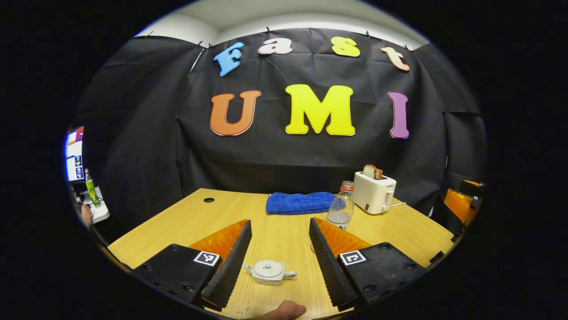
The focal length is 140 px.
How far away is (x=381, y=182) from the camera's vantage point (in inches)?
16.37

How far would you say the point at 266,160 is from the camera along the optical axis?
66.5 cm

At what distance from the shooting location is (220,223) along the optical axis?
40.1 cm

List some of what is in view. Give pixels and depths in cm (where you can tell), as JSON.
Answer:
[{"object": "water bottle", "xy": [341, 206]}, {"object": "small pale teapot", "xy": [269, 272]}, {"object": "white toaster", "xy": [375, 192], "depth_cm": 42.0}, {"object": "blue towel", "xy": [300, 202], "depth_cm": 55.5}, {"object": "wooden table", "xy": [178, 222], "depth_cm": 34.8}]

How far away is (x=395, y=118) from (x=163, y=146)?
1.29 meters

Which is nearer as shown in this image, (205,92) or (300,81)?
(300,81)

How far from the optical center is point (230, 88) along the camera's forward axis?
67.7 centimetres

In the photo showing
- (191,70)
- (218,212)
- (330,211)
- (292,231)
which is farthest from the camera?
(191,70)

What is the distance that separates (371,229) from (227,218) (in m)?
0.50

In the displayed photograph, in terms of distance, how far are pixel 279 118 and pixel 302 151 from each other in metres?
0.21

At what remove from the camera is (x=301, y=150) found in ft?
2.12

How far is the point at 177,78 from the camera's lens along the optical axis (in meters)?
0.59

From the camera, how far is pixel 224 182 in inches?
28.10

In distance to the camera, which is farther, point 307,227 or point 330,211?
point 307,227

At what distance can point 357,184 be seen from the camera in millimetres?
546

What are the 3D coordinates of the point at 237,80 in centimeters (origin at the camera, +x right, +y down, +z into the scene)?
(-26.0, -53.5, 67.0)

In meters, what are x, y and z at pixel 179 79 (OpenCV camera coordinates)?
(-0.697, -0.640, 0.615)

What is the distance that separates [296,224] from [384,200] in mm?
342
